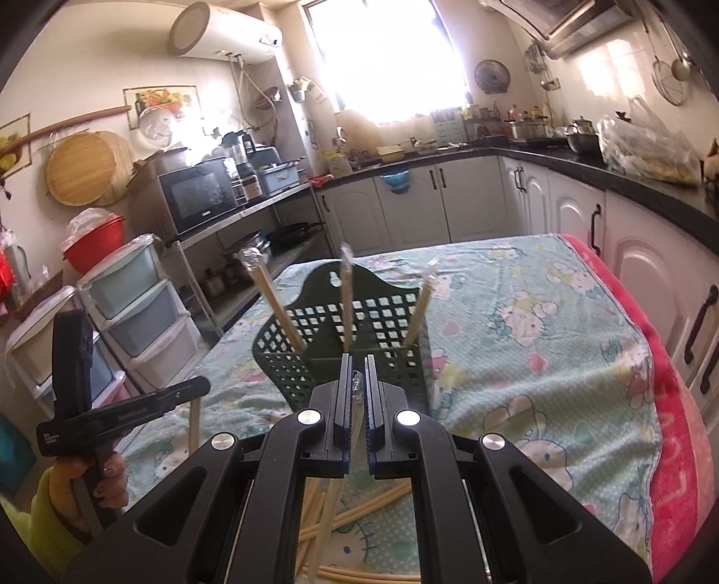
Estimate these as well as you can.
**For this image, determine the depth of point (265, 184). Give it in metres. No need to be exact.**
1.45 metres

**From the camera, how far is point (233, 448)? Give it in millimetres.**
63 millimetres

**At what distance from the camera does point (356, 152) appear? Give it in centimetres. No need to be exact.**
205 centimetres

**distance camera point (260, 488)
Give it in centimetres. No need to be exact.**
5 centimetres

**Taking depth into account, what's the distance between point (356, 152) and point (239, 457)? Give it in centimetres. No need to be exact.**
234 centimetres

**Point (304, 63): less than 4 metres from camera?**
yes

